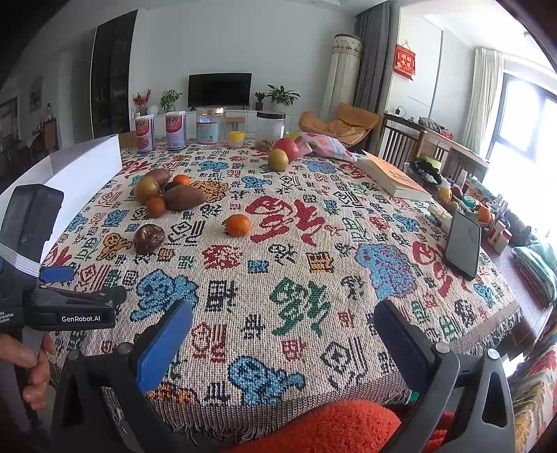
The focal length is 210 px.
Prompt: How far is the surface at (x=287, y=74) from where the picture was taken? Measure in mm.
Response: 2270

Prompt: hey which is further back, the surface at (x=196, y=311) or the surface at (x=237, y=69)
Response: surface at (x=237, y=69)

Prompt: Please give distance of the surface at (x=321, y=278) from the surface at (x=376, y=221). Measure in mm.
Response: 182

